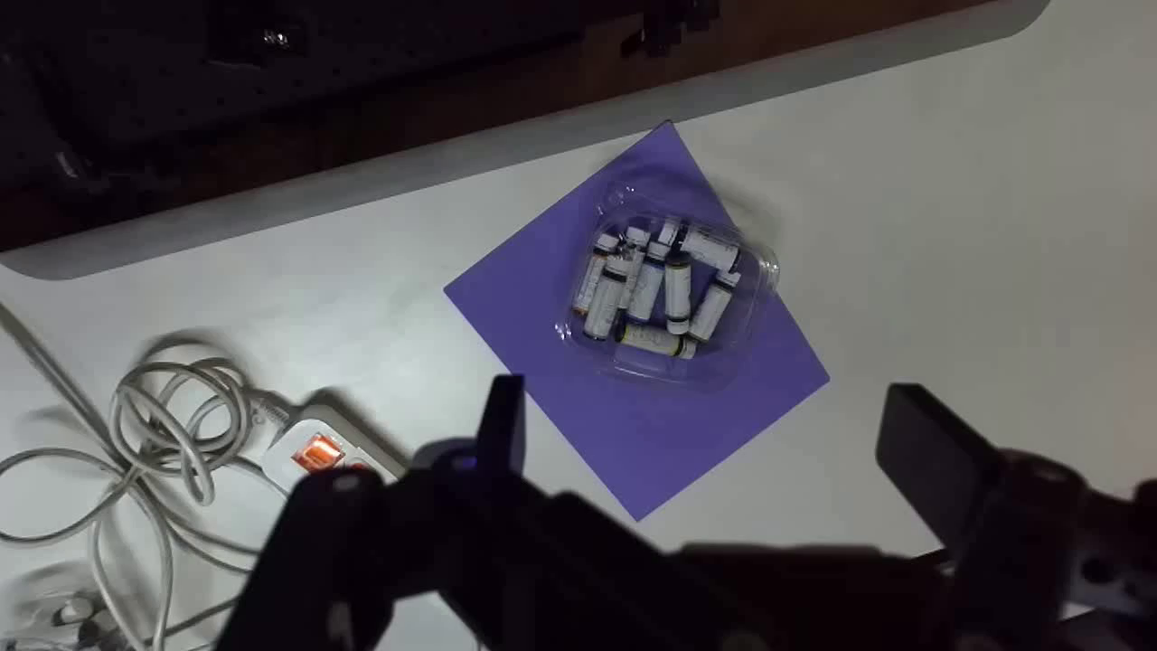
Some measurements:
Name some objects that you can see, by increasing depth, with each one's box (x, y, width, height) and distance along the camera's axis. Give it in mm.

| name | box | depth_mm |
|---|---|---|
| white power strip | [259, 404, 147, 89] | 594 |
| coiled white cable | [0, 304, 288, 347] | 599 |
| small white vial | [618, 227, 32, 82] | 601 |
| small white vial | [664, 251, 27, 84] | 602 |
| small white vial | [572, 232, 47, 84] | 603 |
| small white vial | [678, 227, 62, 45] | 606 |
| small white vial | [583, 254, 47, 86] | 609 |
| small white vial | [627, 241, 42, 81] | 610 |
| small white vial | [688, 271, 53, 72] | 629 |
| small white vial | [616, 324, 81, 35] | 635 |
| clear plastic container | [555, 185, 224, 206] | 673 |
| purple square sheet | [445, 122, 384, 398] | 695 |

